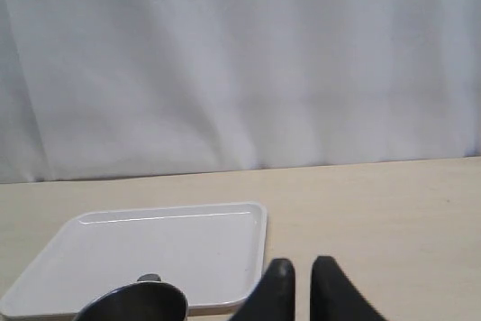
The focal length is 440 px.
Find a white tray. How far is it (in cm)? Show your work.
Location: (204, 249)
Edge pixels: (25, 270), (263, 253)
Size in the image = √((263 - 25)² + (270 - 253)²) = 239 px
Physical size ≈ 27.7 cm
Distance = focal length · physical size / size in the image = 440 · 27.7 / 239 = 51.0 cm
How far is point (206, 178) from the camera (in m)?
0.731
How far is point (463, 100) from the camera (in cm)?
67.7
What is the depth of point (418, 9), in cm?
61.0
